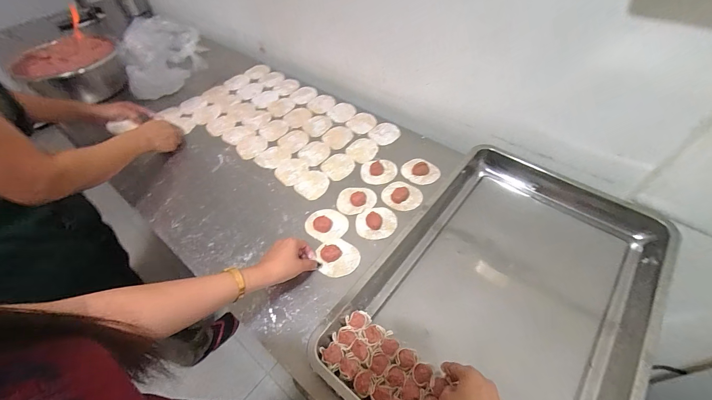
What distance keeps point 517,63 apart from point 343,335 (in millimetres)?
602

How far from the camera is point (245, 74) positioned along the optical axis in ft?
3.279

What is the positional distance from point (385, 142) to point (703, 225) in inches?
24.40

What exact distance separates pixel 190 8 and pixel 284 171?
0.981 metres

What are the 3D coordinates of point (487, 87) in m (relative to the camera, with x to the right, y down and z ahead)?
(0.288, -0.246, 0.677)

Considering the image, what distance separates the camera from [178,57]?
1.066 m

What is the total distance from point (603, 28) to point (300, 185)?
614 millimetres

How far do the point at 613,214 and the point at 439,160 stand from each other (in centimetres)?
35.3

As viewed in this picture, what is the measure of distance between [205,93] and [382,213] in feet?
2.273

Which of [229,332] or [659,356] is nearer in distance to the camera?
[659,356]

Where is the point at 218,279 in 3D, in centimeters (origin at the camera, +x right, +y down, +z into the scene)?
(-19.0, 10.9, 42.9)

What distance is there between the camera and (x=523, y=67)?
0.613 meters

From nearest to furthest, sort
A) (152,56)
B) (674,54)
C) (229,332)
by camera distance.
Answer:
(674,54)
(152,56)
(229,332)

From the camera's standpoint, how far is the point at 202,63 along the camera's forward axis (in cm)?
106.3

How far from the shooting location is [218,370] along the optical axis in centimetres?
119.5

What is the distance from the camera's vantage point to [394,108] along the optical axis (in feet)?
2.820

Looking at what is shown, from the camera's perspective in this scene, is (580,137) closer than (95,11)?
Yes

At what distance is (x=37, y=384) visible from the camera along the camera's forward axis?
166mm

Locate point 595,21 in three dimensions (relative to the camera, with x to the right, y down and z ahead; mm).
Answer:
(381, -285, 493)

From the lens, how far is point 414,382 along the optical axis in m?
0.431

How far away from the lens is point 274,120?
86.2 centimetres

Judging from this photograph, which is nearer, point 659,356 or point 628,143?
point 628,143

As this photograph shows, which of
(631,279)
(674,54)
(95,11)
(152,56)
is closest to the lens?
(674,54)
